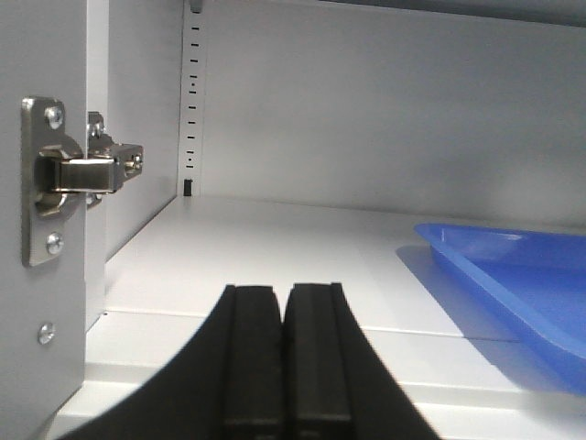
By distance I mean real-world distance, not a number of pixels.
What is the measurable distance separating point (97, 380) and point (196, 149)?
0.416 metres

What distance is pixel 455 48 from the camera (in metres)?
0.590

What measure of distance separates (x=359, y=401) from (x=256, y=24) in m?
0.566

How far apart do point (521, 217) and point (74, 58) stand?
629 millimetres

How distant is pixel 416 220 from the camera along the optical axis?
0.585 metres

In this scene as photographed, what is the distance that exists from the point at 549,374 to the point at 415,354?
0.071 m

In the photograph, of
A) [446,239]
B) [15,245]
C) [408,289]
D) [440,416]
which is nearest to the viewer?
[15,245]

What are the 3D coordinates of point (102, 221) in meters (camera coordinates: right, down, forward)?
(-0.103, 0.012, 0.261)

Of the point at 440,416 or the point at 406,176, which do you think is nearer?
the point at 440,416

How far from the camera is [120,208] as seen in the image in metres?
0.372

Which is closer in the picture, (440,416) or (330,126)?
(440,416)

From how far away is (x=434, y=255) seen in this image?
1.308 feet

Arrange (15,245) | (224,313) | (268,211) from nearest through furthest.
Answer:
(224,313) → (15,245) → (268,211)

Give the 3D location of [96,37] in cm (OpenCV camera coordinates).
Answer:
(-9.7, -8.6, 23.8)

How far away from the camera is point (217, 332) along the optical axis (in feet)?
0.301

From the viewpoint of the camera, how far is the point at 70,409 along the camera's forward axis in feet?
0.643

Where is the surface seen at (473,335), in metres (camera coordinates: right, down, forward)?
(0.121, 0.084, 0.284)

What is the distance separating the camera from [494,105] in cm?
60.7

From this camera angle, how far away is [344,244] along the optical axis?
1.487 ft

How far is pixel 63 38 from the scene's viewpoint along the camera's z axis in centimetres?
16.8

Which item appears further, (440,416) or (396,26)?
(396,26)

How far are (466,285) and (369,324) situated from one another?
0.309 feet

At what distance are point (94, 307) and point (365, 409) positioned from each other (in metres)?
0.222
